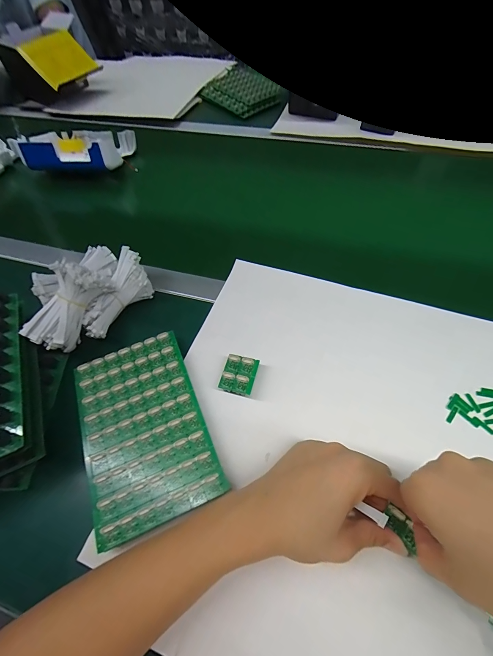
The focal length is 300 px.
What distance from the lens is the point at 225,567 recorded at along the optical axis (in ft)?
0.692

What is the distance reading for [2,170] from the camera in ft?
1.981

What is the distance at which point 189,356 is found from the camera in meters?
0.375

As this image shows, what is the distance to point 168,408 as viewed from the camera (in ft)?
1.053

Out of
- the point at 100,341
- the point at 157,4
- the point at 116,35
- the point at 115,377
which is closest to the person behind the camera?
the point at 115,377

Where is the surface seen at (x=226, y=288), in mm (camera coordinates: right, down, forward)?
(-27, -54, 421)

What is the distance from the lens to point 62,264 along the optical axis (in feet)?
1.095

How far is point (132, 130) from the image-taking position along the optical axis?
2.023ft

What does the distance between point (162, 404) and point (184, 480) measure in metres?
0.079

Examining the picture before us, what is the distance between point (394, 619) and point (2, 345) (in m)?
0.425

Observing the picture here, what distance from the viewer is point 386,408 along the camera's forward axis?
34.1 cm

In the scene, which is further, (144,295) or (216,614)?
(144,295)

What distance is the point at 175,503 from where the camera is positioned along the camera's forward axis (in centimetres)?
27.5

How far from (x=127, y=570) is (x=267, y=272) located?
1.151 feet

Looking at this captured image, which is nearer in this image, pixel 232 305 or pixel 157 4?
pixel 232 305

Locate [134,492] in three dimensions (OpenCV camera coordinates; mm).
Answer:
(-104, 153, 283)

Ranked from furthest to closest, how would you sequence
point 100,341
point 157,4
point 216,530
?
point 157,4 → point 100,341 → point 216,530

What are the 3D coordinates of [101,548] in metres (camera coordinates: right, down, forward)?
(-0.125, 0.190, 0.262)

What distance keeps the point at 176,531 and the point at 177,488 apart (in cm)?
4.6

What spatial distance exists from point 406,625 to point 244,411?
21.5 cm

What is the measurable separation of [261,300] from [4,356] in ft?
0.968

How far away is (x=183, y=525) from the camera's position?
0.238 meters
